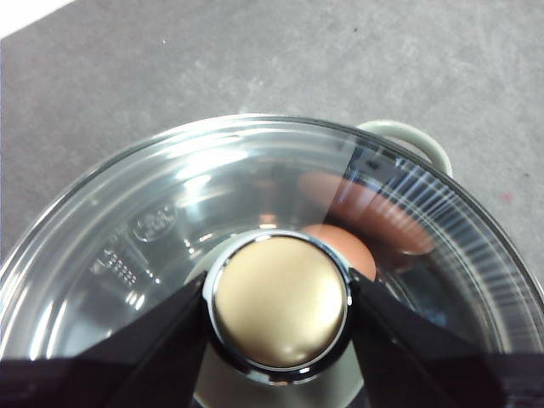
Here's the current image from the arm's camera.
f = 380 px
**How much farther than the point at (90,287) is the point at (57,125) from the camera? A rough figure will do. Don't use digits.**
eight inches

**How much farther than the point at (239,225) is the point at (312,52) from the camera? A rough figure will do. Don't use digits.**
eight inches

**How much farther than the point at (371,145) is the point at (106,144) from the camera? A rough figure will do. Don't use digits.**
six inches

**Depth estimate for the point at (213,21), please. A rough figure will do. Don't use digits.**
nineteen inches

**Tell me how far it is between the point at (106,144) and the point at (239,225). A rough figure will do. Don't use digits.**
nine inches

